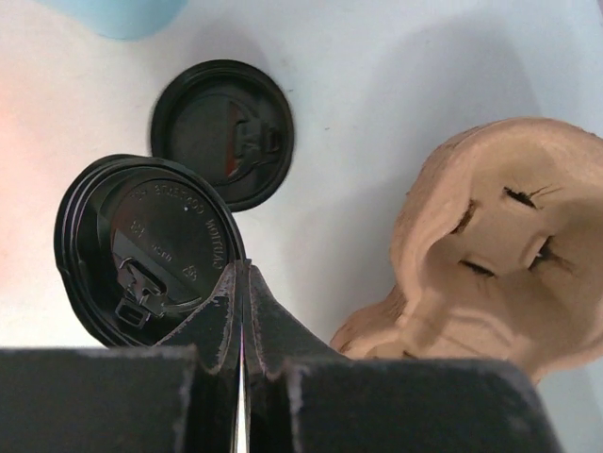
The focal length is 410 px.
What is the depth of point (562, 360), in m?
0.189
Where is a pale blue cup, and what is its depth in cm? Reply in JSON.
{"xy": [124, 19], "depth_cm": 26.6}
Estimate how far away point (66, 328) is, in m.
0.342
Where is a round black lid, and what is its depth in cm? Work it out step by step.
Pixel: (221, 118)
Opposite edges: (167, 85), (287, 169)
Span in the image = sqrt((287 - 167)**2 + (169 - 85)**2) = 146 px
Physical span ~ 9.1 cm
Distance from the camera = focal length * physical span / span in the image = 410 * 9.1 / 146 = 25.6 cm
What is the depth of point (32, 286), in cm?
34.4
